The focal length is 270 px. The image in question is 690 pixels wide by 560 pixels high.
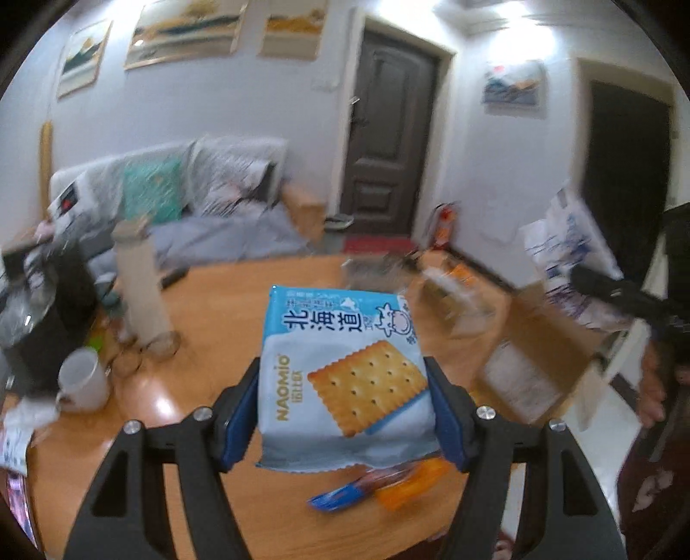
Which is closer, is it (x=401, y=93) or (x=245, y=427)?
(x=245, y=427)

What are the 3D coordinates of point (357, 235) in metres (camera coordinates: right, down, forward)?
(0.124, -0.512, 2.401)

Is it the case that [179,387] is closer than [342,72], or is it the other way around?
[179,387]

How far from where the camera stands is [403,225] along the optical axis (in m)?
2.545

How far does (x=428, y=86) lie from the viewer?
5.999ft

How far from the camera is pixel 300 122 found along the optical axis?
151.5 cm

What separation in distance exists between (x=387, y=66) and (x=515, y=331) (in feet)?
7.752

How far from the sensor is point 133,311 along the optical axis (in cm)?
30.3

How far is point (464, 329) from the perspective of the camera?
0.494 meters

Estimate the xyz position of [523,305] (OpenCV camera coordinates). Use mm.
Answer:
(231, 18, 284)

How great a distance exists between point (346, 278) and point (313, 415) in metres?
0.520

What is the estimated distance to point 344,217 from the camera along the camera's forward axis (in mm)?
1832

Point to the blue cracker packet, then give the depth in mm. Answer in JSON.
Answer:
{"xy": [342, 370], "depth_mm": 93}

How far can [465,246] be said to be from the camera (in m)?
2.180

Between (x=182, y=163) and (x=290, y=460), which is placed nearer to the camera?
(x=290, y=460)

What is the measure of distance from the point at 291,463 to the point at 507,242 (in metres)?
2.169

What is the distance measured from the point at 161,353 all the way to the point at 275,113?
1.674m

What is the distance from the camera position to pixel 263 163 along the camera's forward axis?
140.8 centimetres

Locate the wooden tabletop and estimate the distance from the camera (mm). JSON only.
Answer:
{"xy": [207, 374], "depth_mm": 340}
